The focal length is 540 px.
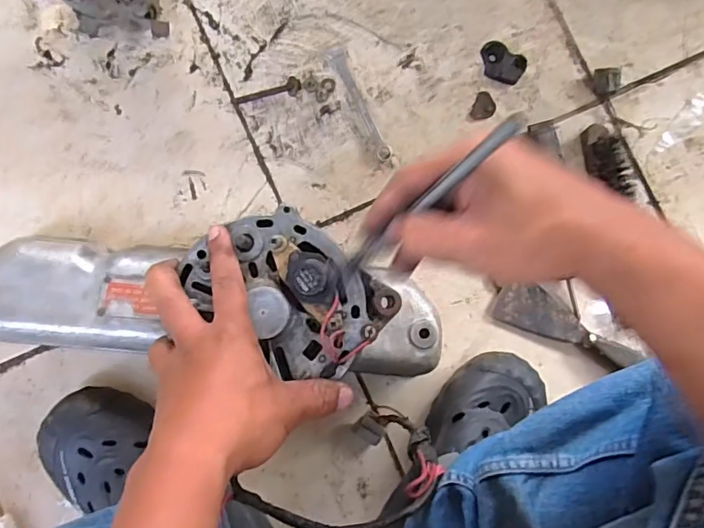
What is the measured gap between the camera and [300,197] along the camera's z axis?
61.8cm

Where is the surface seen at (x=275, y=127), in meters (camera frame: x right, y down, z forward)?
(-0.088, -0.158, 0.619)

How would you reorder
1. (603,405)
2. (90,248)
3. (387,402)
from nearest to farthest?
(603,405) → (90,248) → (387,402)

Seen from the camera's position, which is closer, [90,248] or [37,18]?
[90,248]

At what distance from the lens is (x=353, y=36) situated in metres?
0.627

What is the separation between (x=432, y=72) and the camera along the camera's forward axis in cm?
63.8

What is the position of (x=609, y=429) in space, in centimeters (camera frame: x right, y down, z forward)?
(18.7, 12.1, 39.2)

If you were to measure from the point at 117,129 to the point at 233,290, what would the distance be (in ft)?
1.197

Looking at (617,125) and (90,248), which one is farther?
(617,125)

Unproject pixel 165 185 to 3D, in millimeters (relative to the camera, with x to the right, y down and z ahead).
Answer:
(-213, -90, 610)

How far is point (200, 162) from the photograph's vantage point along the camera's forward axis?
614 millimetres

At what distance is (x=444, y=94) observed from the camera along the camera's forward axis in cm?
64.1

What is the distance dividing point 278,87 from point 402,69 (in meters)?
0.148

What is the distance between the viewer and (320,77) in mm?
624

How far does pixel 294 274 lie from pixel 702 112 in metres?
0.574

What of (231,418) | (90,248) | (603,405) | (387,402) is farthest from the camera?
(387,402)

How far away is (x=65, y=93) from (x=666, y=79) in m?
0.712

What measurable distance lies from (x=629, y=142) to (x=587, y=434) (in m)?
0.403

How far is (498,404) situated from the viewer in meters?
0.560

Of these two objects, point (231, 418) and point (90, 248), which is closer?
point (231, 418)

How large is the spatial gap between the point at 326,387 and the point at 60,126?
463mm

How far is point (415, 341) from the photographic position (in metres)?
0.530

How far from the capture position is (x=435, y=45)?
2.093 feet
